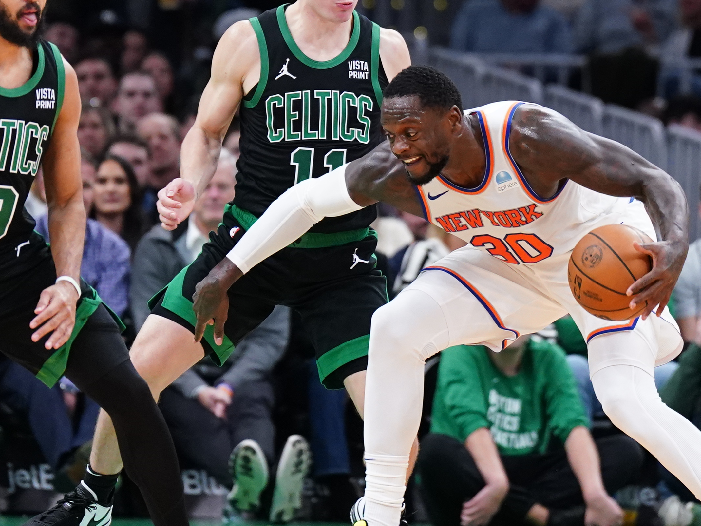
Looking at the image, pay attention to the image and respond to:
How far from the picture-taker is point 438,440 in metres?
17.5

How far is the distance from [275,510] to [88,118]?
3.68 m

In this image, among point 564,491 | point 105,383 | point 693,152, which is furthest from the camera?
point 693,152

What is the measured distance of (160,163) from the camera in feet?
65.8

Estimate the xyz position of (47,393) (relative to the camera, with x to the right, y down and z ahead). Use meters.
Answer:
(-1.44, 0.62, 17.01)

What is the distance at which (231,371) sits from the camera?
17709 mm

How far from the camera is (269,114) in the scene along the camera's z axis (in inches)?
487

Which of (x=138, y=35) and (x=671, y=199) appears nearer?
(x=671, y=199)

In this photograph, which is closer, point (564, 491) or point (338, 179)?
point (338, 179)

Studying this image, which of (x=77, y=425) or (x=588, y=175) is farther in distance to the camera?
(x=77, y=425)

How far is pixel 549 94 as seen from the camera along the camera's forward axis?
73.7 ft

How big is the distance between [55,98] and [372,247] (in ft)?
7.58

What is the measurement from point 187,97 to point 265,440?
6.17m

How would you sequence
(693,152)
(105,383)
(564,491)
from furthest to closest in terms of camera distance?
(693,152), (564,491), (105,383)

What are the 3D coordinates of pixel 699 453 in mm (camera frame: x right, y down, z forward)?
(1027, 561, 10514)

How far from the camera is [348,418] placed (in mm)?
18311

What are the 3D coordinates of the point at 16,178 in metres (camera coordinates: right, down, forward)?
(-0.97, -0.25, 10.42)

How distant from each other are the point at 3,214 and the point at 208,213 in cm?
741

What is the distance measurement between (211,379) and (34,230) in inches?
286

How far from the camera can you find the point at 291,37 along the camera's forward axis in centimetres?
1242

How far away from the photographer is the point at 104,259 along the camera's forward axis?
17.9m

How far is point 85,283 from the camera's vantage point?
34.4 feet

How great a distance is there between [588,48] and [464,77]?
2644 mm
